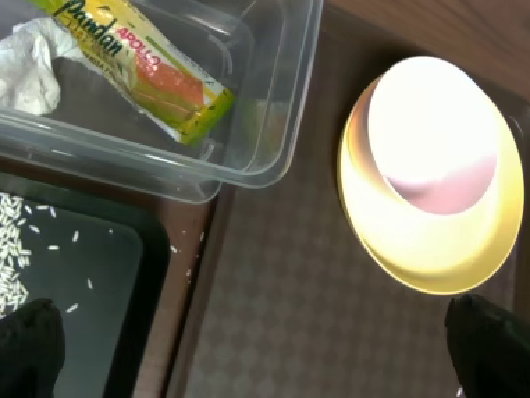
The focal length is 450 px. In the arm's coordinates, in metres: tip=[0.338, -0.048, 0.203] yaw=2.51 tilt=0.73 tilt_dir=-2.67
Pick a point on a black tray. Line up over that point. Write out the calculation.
Black tray: pixel (120, 256)
Spot straight below the gripper: (125, 268)
Offset right in the image ~ -0.003 m
Offset up in the image ~ 0.008 m
Image right, in the arm's axes = (cos(yaw), sin(yaw)) = (cos(2.51), sin(2.51)) = (-0.807, 0.590)
Image up, in the arm's axes = (-sin(yaw), cos(yaw)) = (-0.590, -0.807)
Move = offset right * image right + offset up * image up = -0.003 * (-0.807, 0.590) + 0.008 * (-0.590, -0.807) = (-0.002, -0.008) m
New position = tip + move = (0.338, -0.048) + (-0.002, -0.008) = (0.336, -0.056) m
Distance to move = sqrt((-0.002)**2 + (-0.008)**2) = 0.008 m
Lined up before moving (within 0.02 m)? 0.008 < 0.02, so yes
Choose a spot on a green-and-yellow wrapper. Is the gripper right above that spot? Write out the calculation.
Green-and-yellow wrapper: pixel (160, 81)
Spot straight below the gripper: (125, 268)
Offset right in the image ~ 0.014 m
Offset up in the image ~ 0.120 m
Image right, in the arm's axes = (cos(yaw), sin(yaw)) = (cos(2.51), sin(2.51)) = (-0.807, 0.590)
Image up, in the arm's axes = (-sin(yaw), cos(yaw)) = (-0.590, -0.807)
Move = offset right * image right + offset up * image up = 0.014 * (-0.807, 0.590) + 0.120 * (-0.590, -0.807) = (-0.082, -0.089) m
New position = tip + move = (0.338, -0.048) + (-0.082, -0.089) = (0.256, -0.137) m
Distance to move = sqrt((-0.082)**2 + (-0.089)**2) = 0.121 m
Lined up (within 0.02 m)? 0.121 >= 0.02, so no
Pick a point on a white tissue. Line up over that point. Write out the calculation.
White tissue: pixel (9, 78)
Spot straight below the gripper: (125, 268)
Offset right in the image ~ -0.073 m
Offset up in the image ~ 0.104 m
Image right, in the arm's axes = (cos(yaw), sin(yaw)) = (cos(2.51), sin(2.51)) = (-0.807, 0.590)
Image up, in the arm's axes = (-sin(yaw), cos(yaw)) = (-0.590, -0.807)
Move = offset right * image right + offset up * image up = -0.073 * (-0.807, 0.590) + 0.104 * (-0.590, -0.807) = (-0.002, -0.127) m
New position = tip + move = (0.338, -0.048) + (-0.002, -0.127) = (0.336, -0.175) m
Distance to move = sqrt((-0.002)**2 + (-0.127)**2) = 0.127 m
Lined up before moving (within 0.02 m)? 0.127 >= 0.02, so no
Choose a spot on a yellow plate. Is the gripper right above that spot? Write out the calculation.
Yellow plate: pixel (441, 251)
Spot straight below the gripper: (125, 268)
Offset right in the image ~ 0.252 m
Offset up in the image ~ 0.011 m
Image right, in the arm's axes = (cos(yaw), sin(yaw)) = (cos(2.51), sin(2.51)) = (-0.807, 0.590)
Image up, in the arm's axes = (-sin(yaw), cos(yaw)) = (-0.590, -0.807)
Move = offset right * image right + offset up * image up = 0.252 * (-0.807, 0.590) + 0.011 * (-0.590, -0.807) = (-0.210, 0.140) m
New position = tip + move = (0.338, -0.048) + (-0.210, 0.140) = (0.128, 0.092) m
Distance to move = sqrt((-0.210)**2 + 0.140**2) = 0.252 m
Lined up (within 0.02 m)? 0.252 >= 0.02, so no
